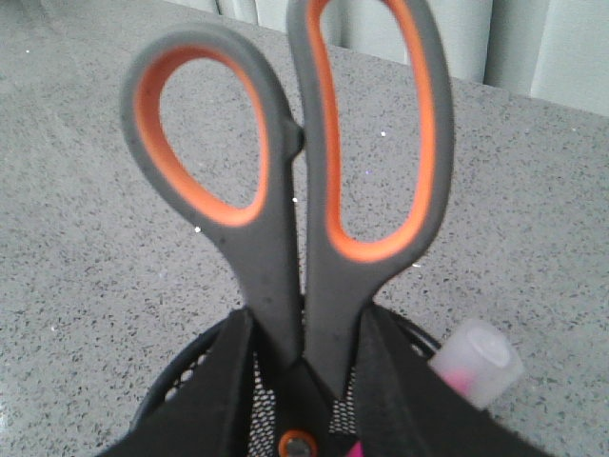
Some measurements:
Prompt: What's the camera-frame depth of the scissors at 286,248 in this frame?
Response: 0.099 meters

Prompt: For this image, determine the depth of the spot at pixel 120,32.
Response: 0.584 meters

